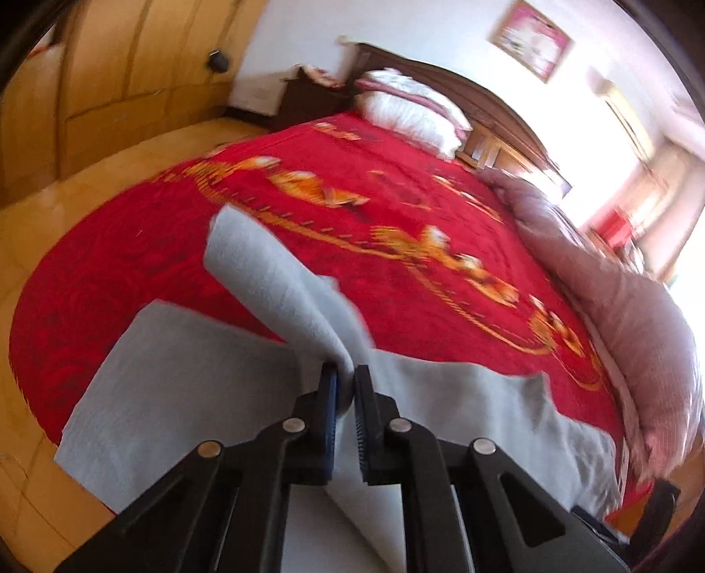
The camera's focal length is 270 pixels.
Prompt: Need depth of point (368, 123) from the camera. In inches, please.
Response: 47.7 inches.

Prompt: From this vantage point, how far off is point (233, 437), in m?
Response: 0.122 metres.

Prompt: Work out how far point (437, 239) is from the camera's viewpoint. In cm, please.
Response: 42.6 centimetres.

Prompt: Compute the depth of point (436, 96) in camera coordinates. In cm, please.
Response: 119.8 centimetres.

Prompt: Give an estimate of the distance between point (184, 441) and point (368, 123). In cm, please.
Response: 144.5 centimetres.

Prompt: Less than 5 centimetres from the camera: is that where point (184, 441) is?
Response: Nope.

